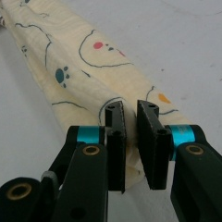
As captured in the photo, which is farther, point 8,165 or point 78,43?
point 78,43

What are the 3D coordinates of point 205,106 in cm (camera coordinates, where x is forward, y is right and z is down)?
(13.9, 6.5, -0.3)

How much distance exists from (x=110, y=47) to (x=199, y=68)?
7.3 cm

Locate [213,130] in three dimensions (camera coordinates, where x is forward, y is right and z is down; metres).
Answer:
(0.129, 0.066, 0.012)

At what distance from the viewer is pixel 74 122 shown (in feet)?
0.46

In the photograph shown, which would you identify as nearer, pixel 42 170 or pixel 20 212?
pixel 20 212

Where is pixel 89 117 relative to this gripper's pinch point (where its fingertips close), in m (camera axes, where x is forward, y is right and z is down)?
(0.023, -0.022, -0.004)

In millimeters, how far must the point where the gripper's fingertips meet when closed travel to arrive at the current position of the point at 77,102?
48

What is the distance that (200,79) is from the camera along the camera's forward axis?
0.499ft

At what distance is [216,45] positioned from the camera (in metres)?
0.17

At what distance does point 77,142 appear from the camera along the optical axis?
0.08m

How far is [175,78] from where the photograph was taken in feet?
0.52

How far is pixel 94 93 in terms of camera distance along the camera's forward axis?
0.12 metres

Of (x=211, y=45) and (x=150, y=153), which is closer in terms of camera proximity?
(x=150, y=153)

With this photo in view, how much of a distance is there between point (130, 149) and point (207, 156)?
0.04 m

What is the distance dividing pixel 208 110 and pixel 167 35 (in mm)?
85

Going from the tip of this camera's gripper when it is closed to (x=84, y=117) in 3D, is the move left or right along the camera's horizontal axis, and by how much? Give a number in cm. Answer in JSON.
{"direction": "left", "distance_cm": 2.6}

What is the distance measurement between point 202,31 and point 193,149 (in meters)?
0.15

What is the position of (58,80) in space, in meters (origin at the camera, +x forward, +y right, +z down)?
(0.154, -0.040, -0.023)

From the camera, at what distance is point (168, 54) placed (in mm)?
173

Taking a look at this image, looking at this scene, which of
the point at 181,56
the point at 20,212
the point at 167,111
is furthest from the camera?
the point at 181,56

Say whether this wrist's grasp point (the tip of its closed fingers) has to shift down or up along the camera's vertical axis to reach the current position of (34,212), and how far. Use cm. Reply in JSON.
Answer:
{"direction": "down", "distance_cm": 1.6}

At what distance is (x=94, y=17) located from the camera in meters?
0.22

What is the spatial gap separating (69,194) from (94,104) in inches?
3.06

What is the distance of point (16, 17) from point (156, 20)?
0.14 metres

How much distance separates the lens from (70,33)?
0.18m

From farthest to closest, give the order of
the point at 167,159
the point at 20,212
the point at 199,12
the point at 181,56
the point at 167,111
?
1. the point at 199,12
2. the point at 181,56
3. the point at 167,111
4. the point at 167,159
5. the point at 20,212
